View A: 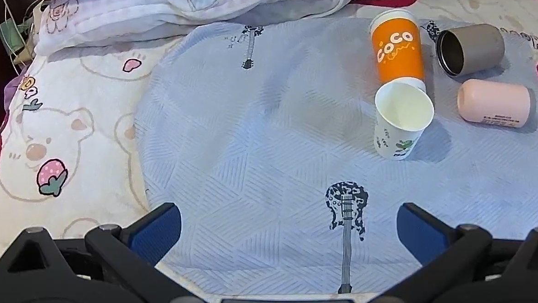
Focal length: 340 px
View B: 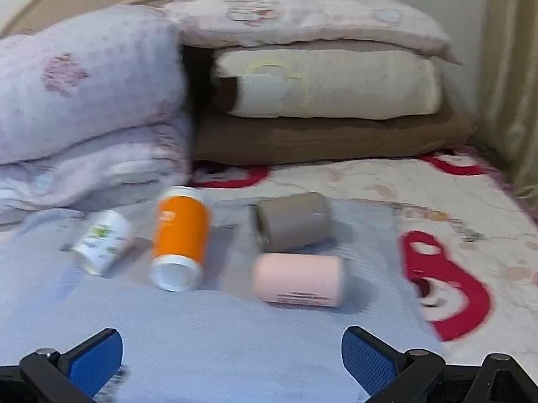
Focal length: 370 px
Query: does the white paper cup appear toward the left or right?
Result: left
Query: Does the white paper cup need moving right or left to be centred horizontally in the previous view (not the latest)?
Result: left
